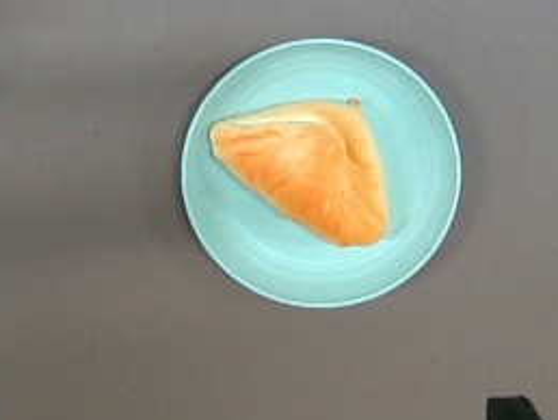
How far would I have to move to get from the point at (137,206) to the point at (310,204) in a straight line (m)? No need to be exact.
0.14
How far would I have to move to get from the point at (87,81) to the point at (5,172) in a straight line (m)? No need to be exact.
0.09
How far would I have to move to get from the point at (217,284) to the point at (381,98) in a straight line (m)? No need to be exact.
0.19
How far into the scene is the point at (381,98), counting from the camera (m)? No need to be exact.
0.59
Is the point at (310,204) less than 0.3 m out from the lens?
no
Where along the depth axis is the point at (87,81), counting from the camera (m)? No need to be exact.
0.60
